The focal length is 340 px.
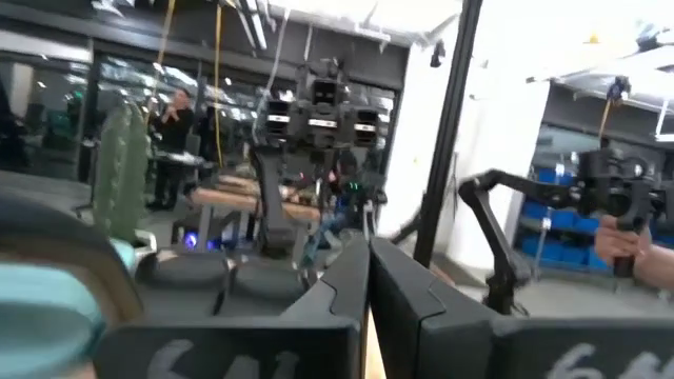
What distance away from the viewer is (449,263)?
4.986 meters

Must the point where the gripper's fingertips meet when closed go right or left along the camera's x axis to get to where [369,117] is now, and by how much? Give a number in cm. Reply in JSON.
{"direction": "right", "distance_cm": 4.0}

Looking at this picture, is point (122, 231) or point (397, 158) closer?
point (122, 231)

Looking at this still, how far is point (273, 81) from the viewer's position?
17.474ft

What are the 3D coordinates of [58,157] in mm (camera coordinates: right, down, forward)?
(-3890, -488, 4667)

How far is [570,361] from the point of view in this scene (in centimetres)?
3.6

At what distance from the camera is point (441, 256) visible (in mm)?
5330

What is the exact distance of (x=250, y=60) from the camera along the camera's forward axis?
519.0cm

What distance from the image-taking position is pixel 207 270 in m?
0.396

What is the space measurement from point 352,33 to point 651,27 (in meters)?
3.774

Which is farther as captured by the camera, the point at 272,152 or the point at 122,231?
the point at 272,152

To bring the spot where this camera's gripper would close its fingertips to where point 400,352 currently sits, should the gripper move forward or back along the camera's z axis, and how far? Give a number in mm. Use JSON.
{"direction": "back", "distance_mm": 39}

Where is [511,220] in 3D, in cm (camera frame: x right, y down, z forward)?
(265.0, 43.1, 524.1)

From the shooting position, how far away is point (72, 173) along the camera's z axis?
4717 mm

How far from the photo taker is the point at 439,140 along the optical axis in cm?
83.4

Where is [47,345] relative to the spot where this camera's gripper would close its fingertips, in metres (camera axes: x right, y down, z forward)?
(-0.224, 0.093, 0.138)

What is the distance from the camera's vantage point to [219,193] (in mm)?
2094

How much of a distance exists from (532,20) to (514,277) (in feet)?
15.607

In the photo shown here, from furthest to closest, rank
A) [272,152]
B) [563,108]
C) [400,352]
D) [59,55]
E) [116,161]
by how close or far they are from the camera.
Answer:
[563,108], [59,55], [272,152], [116,161], [400,352]

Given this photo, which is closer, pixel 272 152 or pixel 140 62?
pixel 272 152

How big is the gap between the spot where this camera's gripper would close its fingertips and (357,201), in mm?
2231

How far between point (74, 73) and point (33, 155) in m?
1.253

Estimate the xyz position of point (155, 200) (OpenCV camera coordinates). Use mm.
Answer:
(-2364, 101, 4353)

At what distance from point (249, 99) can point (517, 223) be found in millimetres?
4582

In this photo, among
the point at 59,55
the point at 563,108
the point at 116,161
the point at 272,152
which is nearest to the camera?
the point at 116,161

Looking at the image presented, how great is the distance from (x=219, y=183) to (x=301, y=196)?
56.8 centimetres

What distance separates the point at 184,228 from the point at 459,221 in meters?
4.039
